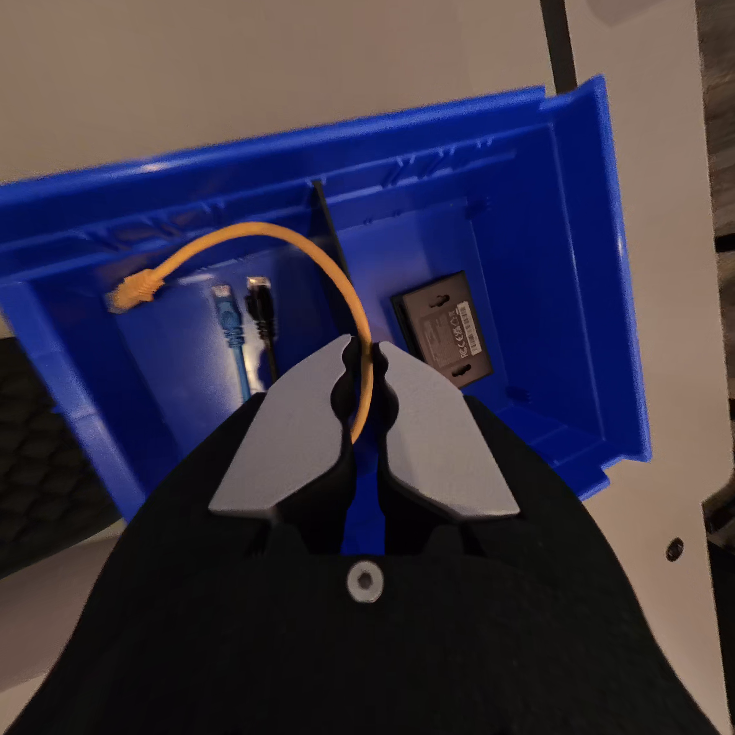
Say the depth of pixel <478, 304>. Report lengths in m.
Around 0.258 m
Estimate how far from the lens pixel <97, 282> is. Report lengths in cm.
Around 16.0 cm
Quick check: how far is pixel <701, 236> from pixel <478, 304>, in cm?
Around 28.5 cm
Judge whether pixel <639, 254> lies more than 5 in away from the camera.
Yes
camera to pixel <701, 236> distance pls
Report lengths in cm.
Around 32.8 cm
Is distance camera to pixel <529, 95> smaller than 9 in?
Yes
